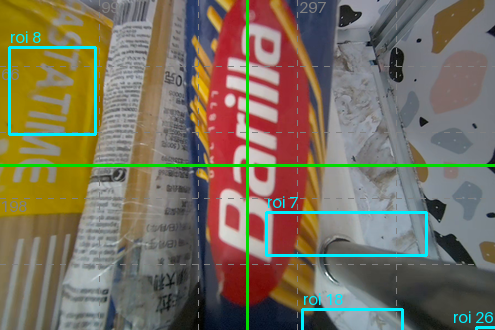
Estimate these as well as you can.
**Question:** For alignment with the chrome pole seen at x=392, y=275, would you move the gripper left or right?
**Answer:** Hmm, right.

